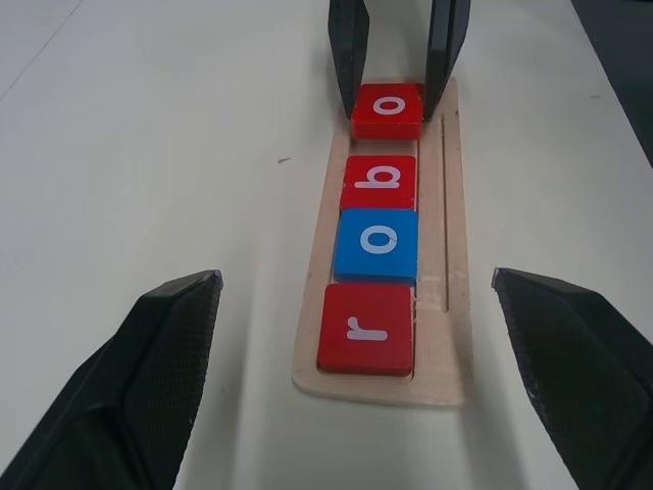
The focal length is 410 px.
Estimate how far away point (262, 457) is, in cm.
11.6
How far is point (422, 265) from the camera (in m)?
0.138
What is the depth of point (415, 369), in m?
0.119
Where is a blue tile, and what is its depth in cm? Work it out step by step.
Location: (378, 239)
Opposite edges: (336, 245), (416, 247)
Size in pixels = sqrt((416 - 336)**2 + (247 - 245)**2) = 80 px
Actual size ~ 2.7 cm
Distance = focal length * actual size / size in pixels = 410 * 2.7 / 80 = 13.8 cm
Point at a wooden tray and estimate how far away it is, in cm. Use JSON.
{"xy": [439, 380], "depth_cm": 11.6}
